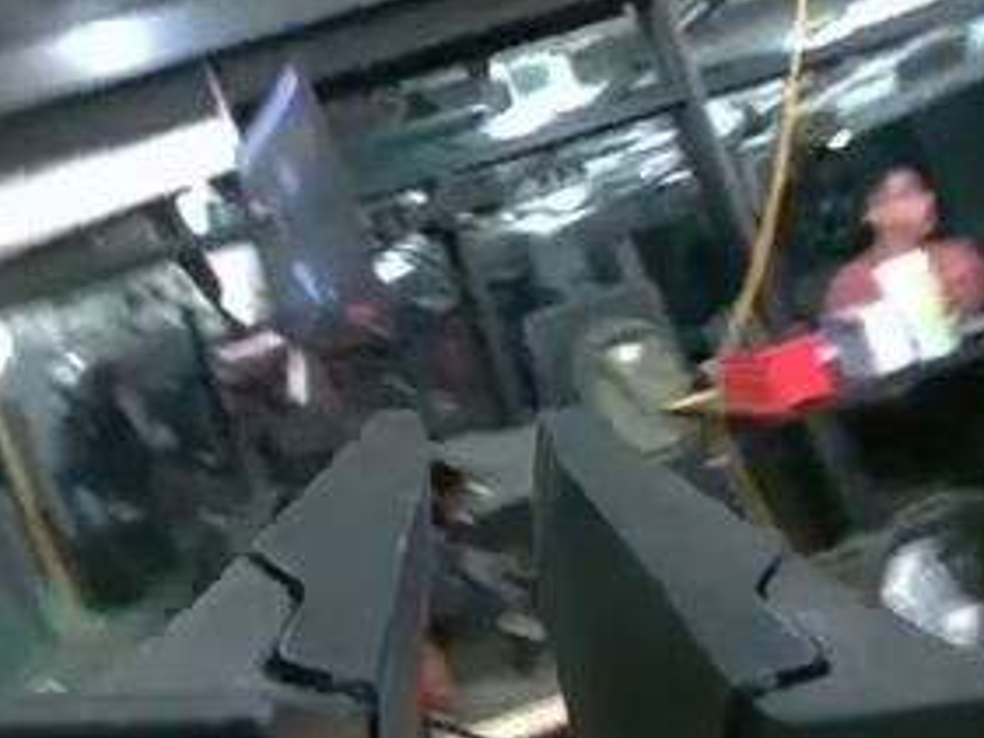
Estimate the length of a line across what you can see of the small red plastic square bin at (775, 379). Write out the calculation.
True size ≈ 25.6 cm
Edge pixels: (721, 393), (829, 365)
Apparent size = √((829 − 721)² + (393 − 365)²) = 112 px
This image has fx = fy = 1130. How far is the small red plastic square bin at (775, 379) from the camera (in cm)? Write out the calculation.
Distance from the camera = focal length × true size ÷ apparent size = 1130 × 25.6 ÷ 112 = 258.3 cm
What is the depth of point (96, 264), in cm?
361.8
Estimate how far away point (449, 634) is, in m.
0.592
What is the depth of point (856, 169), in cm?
367.3
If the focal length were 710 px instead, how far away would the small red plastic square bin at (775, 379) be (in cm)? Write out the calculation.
Distance from the camera = focal length × true size ÷ apparent size = 710 × 25.6 ÷ 112 = 162.3 cm
